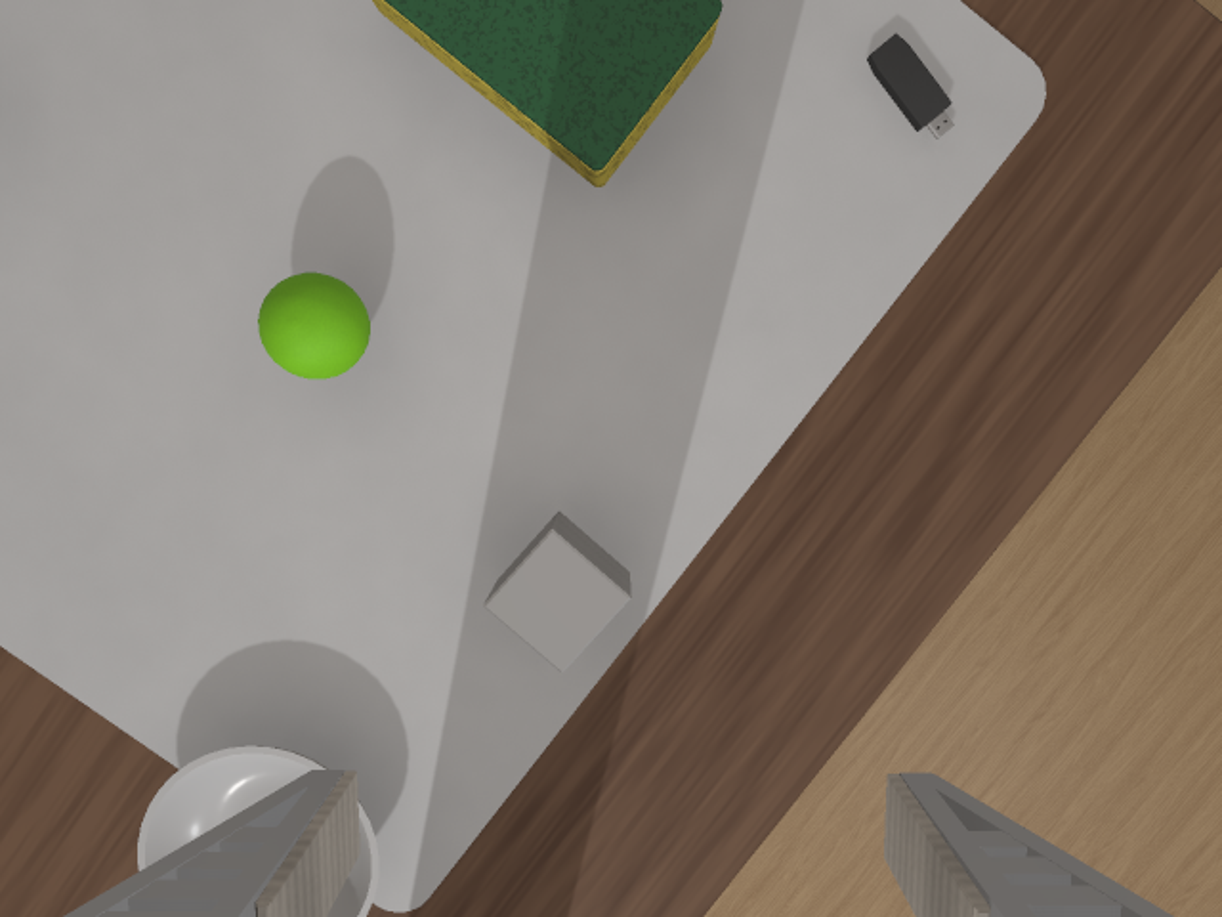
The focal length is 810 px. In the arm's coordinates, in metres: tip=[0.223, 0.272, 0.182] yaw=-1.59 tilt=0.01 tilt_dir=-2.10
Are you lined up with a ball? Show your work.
Ball: at (314, 325)
Where the gripper would land: (618, 521)
Error right in the image: about -0.108 m
Error up in the image: about 0.078 m
Image right, in the arm's axes = (cos(yaw), sin(yaw)) = (cos(-1.59), sin(-1.59)) = (-0.019, -1.000)
Image up, in the arm's axes = (-sin(yaw), cos(yaw)) = (1.000, -0.019)
Move = error right * image right + error up * image up = -0.108 * (-0.019, -1.000) + 0.078 * (1.000, -0.019) = (0.080, 0.107) m
New position = tip + move = (0.223, 0.272) + (0.080, 0.107) = (0.303, 0.379) m
Distance to move = sqrt(0.080^2 + 0.107^2) = 0.134 m
Lined up (within 0.02 m)? 0.134 >= 0.02, so no
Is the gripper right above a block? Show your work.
Block: at (560, 593)
Where the gripper would land: (618, 521)
Error right in the image: about -0.021 m
Error up in the image: about -0.019 m
Image right, in the arm's axes = (cos(yaw), sin(yaw)) = (cos(-1.59), sin(-1.59)) = (-0.019, -1.000)
Image up, in the arm's axes = (-sin(yaw), cos(yaw)) = (1.000, -0.019)
Move = error right * image right + error up * image up = -0.021 * (-0.019, -1.000) + (-0.019) * (1.000, -0.019) = (-0.019, 0.021) m
New position = tip + move = (0.223, 0.272) + (-0.019, 0.021) = (0.204, 0.293) m
Distance to move = sqrt((-0.019)^2 + 0.021^2) = 0.028 m
Lined up (within 0.02 m)? 0.028 >= 0.02, so no
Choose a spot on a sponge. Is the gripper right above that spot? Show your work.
Sponge: at (568, 63)
Where the gripper would land: (618, 521)
Error right in the image: about -0.016 m
Error up in the image: about 0.168 m
Image right, in the arm's axes = (cos(yaw), sin(yaw)) = (cos(-1.59), sin(-1.59)) = (-0.019, -1.000)
Image up, in the arm's axes = (-sin(yaw), cos(yaw)) = (1.000, -0.019)
Move = error right * image right + error up * image up = -0.016 * (-0.019, -1.000) + 0.168 * (1.000, -0.019) = (0.168, 0.013) m
New position = tip + move = (0.223, 0.272) + (0.168, 0.013) = (0.391, 0.285) m
Distance to move = sqrt(0.168^2 + 0.013^2) = 0.169 m
Lined up (within 0.02 m)? 0.169 >= 0.02, so no
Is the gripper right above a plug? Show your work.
Plug: at (911, 86)
Where the gripper would land: (618, 521)
Error right in the image: about 0.113 m
Error up in the image: about 0.168 m
Image right, in the arm's axes = (cos(yaw), sin(yaw)) = (cos(-1.59), sin(-1.59)) = (-0.019, -1.000)
Image up, in the arm's axes = (-sin(yaw), cos(yaw)) = (1.000, -0.019)
Move = error right * image right + error up * image up = 0.113 * (-0.019, -1.000) + 0.168 * (1.000, -0.019) = (0.166, -0.116) m
New position = tip + move = (0.223, 0.272) + (0.166, -0.116) = (0.389, 0.156) m
Distance to move = sqrt(0.166^2 + (-0.116)^2) = 0.203 m
Lined up (within 0.02 m)? 0.203 >= 0.02, so no
